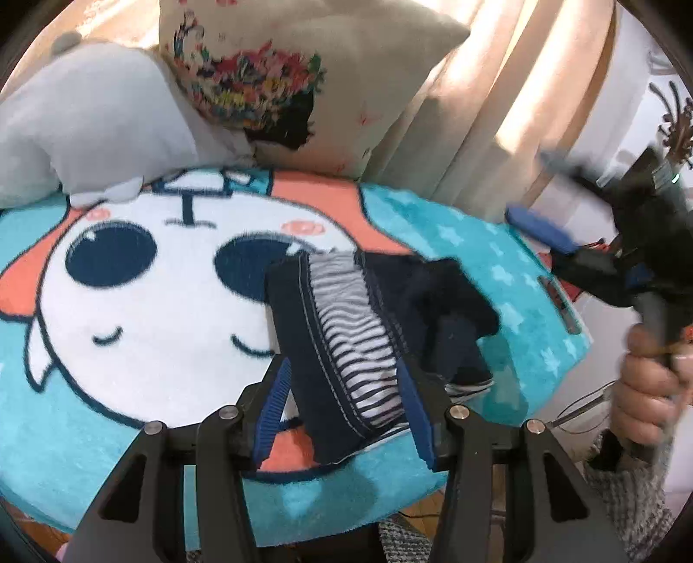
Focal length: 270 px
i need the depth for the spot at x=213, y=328 17 cm.
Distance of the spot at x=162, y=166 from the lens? 23 cm.
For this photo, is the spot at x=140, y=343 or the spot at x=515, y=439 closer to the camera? The spot at x=515, y=439.
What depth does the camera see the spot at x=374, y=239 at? 31 cm.
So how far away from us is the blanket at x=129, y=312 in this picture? 15 cm.
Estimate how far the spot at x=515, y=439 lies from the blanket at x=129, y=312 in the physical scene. 23 cm.
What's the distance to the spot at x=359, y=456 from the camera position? 15 cm.
